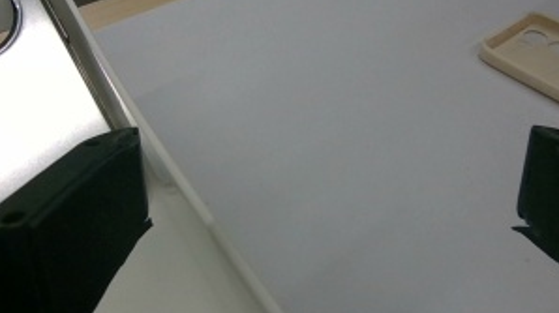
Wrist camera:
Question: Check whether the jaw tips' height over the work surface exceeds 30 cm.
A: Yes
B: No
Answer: B

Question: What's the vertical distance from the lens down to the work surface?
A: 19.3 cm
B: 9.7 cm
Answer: A

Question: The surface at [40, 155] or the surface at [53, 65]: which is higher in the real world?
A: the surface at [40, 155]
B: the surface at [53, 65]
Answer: B

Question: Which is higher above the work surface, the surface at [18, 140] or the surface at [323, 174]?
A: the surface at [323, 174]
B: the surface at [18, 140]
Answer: B

